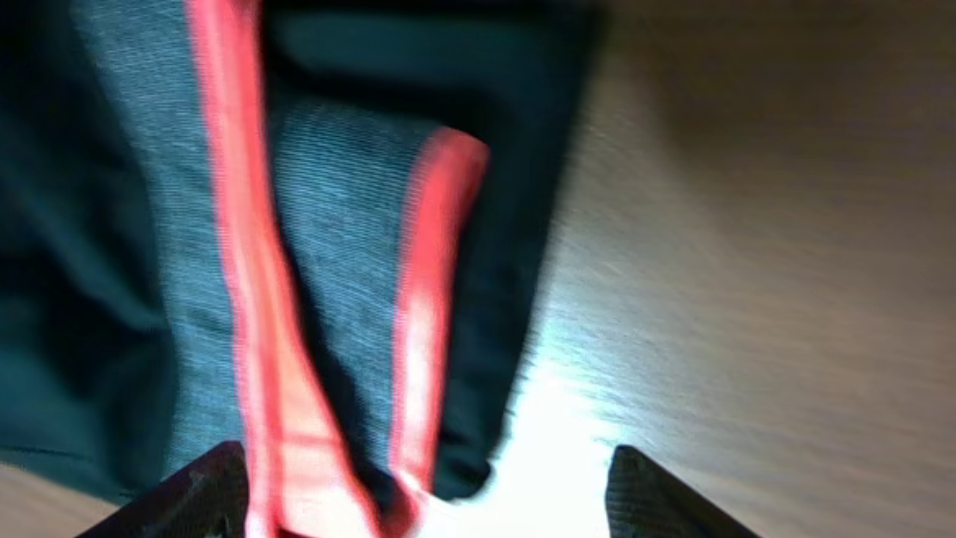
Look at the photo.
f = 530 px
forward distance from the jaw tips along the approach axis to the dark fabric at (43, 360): 8 centimetres.
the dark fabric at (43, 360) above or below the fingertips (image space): Above.
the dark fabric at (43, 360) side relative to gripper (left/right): Left.
